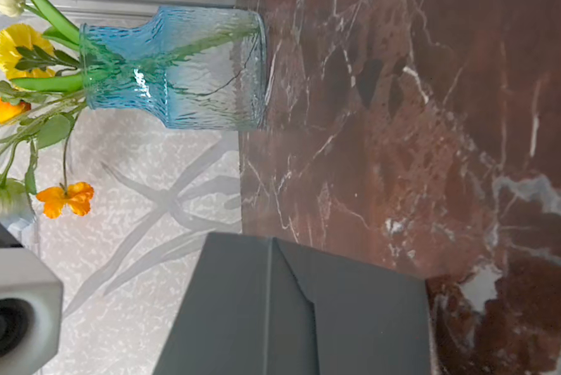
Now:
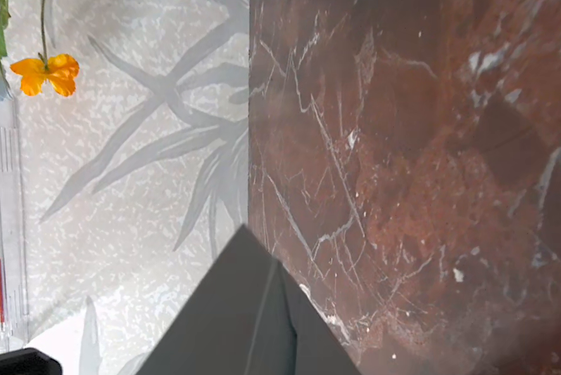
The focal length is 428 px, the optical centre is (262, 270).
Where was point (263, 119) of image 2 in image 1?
[253, 221]
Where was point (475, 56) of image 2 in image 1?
[388, 221]
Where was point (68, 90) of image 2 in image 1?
[84, 210]
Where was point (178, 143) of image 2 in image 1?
[180, 246]
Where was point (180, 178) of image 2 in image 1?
[183, 276]
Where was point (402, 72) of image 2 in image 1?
[348, 218]
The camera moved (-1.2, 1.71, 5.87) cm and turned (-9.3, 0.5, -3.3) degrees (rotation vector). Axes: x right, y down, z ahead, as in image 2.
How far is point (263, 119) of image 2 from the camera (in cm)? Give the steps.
Same point in image 1: (253, 221)
Lens distortion: small, but non-square pixels can throw off triangulation
Depth: about 50.8 cm
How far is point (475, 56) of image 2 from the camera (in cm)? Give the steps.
Same point in image 1: (388, 221)
Lens distortion: small, but non-square pixels can throw off triangulation
Depth: about 15.4 cm
